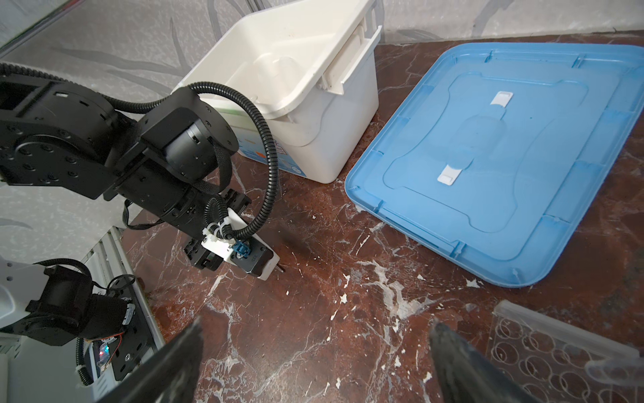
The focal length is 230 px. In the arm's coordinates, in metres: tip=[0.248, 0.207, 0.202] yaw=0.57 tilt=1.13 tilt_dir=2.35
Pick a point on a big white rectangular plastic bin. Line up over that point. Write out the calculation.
Big white rectangular plastic bin: pixel (314, 115)
Where the gripper would land: (386, 357)
Gap right in the picture ≈ -0.021 m
Gap up in the picture ≈ 0.230 m
Picture right, in the arm's axes = (cos(yaw), sin(yaw)) = (cos(0.57), sin(0.57)) = (0.842, 0.540)
Picture up, in the arm's axes = (-sin(yaw), cos(yaw)) = (-0.540, 0.842)
Move = gap right × picture right + gap up × picture up = -0.021 × (0.842, 0.540) + 0.230 × (-0.540, 0.842) = (-0.142, 0.182) m
Target = tip + move = (0.248, 0.207) + (-0.142, 0.182) = (0.106, 0.389) m
Length of the move = √((-0.142)² + 0.182²) = 0.231 m
Lined up already (within 0.02 m)? 0.231 ≥ 0.02, so no
